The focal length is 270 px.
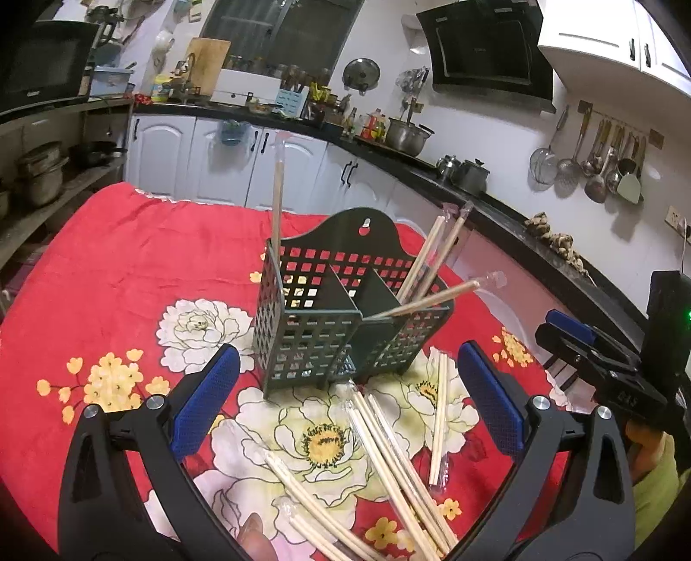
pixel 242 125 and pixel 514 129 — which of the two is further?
pixel 242 125

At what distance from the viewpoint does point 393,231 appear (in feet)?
0.850

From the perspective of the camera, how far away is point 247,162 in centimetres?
140.3

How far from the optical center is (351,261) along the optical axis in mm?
259

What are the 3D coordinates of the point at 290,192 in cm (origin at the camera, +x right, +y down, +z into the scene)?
(-35.0, -52.7, 161.8)

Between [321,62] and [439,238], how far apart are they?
2.150 meters

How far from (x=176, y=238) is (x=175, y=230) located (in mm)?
29

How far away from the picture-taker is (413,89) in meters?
1.597

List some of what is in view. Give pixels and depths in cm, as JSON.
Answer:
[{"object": "dark green holder", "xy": [328, 328], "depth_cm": 19.7}, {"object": "loose chopsticks", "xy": [387, 474], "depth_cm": 17.9}]

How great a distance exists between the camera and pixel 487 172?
1049mm

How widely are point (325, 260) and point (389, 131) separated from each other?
4.337 ft

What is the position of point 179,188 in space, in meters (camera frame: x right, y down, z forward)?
(-1.010, -0.526, 1.328)

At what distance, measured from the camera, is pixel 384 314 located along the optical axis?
0.726 ft

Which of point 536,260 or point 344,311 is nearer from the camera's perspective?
point 344,311

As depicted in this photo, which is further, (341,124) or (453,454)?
(341,124)

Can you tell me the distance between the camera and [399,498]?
0.161 metres

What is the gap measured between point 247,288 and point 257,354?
0.348 ft

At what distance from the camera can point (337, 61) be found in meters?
1.608
